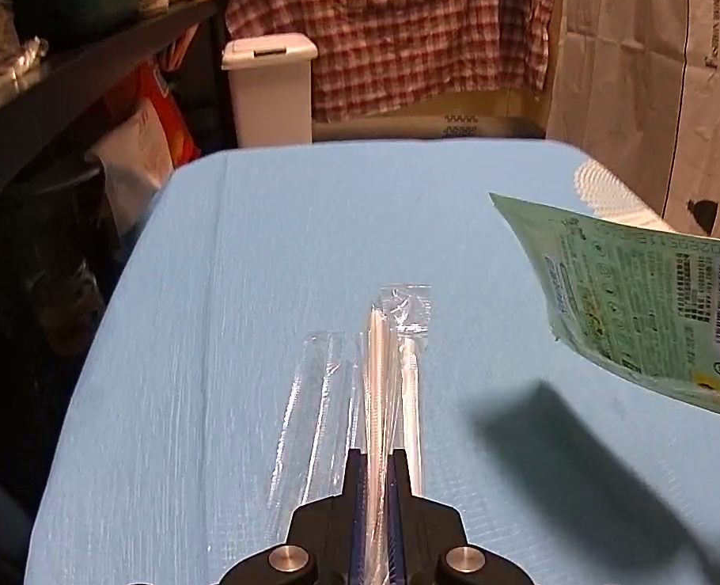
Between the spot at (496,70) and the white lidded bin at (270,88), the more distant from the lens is the spot at (496,70).
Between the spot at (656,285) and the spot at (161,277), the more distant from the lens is the spot at (161,277).
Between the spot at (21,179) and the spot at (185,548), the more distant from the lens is the spot at (21,179).
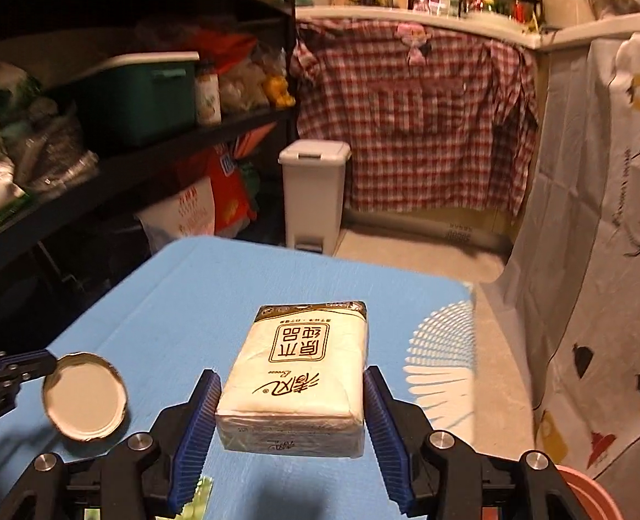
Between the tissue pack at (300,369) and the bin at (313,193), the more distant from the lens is the bin.
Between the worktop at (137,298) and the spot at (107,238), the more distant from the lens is the spot at (107,238).
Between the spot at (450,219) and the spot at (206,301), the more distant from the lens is the spot at (450,219).
